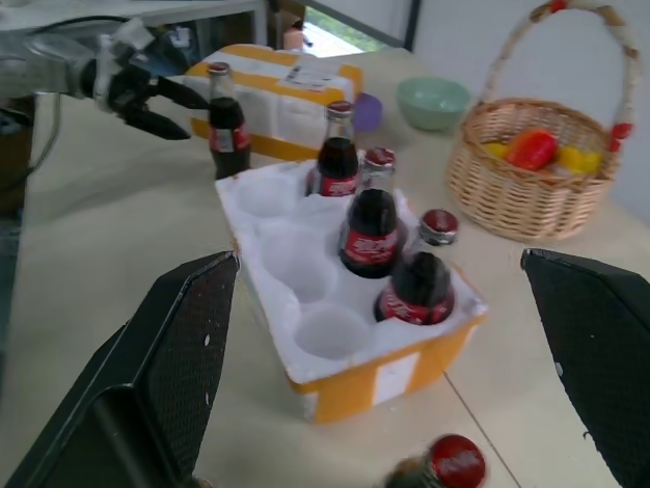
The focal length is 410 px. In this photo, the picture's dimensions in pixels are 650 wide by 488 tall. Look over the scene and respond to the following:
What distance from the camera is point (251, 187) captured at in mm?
426

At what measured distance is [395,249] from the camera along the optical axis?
367 millimetres

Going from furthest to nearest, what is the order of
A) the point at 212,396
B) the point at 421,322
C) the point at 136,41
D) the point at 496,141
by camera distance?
1. the point at 496,141
2. the point at 136,41
3. the point at 421,322
4. the point at 212,396

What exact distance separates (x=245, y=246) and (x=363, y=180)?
0.117 metres

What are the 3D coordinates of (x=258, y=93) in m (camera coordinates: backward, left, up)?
(-0.564, 0.092, 0.207)

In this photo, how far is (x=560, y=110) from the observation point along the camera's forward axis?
552 mm

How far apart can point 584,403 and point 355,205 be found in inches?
11.21

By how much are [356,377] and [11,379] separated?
316mm

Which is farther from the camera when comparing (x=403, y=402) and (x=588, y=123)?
(x=588, y=123)

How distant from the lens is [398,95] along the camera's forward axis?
0.689 m

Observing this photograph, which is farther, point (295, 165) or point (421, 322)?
point (295, 165)

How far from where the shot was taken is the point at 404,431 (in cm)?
34.0

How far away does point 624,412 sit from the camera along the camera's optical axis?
0.226 ft

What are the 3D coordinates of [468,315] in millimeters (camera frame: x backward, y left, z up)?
(-308, -107, -53)

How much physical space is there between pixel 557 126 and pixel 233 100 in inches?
16.95

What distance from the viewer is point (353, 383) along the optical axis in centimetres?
29.7

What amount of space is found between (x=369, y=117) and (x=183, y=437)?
59.9cm

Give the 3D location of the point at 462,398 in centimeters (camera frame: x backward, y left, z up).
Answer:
(-36.2, -12.1, -13.5)

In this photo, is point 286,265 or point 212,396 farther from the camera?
point 286,265

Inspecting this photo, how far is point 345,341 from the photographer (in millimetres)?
317

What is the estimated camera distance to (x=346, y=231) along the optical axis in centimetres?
37.0

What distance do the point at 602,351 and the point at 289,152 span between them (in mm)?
556

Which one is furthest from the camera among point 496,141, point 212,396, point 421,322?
point 496,141
